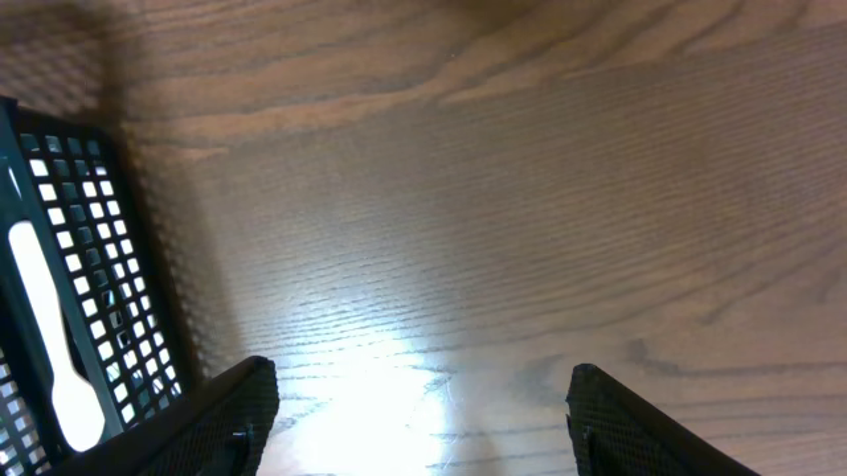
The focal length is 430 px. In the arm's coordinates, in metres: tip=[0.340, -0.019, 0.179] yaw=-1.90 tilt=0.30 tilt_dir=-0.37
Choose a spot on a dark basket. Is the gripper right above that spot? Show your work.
Dark basket: pixel (66, 193)
Where the gripper would land: (417, 251)
Error right in the picture ≈ -0.182 m
Error up in the picture ≈ 0.039 m
Picture right, in the arm's axes = (cos(yaw), sin(yaw)) = (cos(-1.90), sin(-1.90)) = (-0.323, -0.946)
Picture up, in the arm's axes = (-sin(yaw), cos(yaw)) = (0.946, -0.323)
Move = error right · picture right + error up · picture up = -0.182 · (-0.323, -0.946) + 0.039 · (0.946, -0.323) = (0.096, 0.160) m
Target = tip + move = (0.340, -0.019) + (0.096, 0.160) = (0.436, 0.141) m
Length of the move = √(0.096² + 0.160²) = 0.187 m
Lined up (within 0.02 m)? 0.187 ≥ 0.02, so no
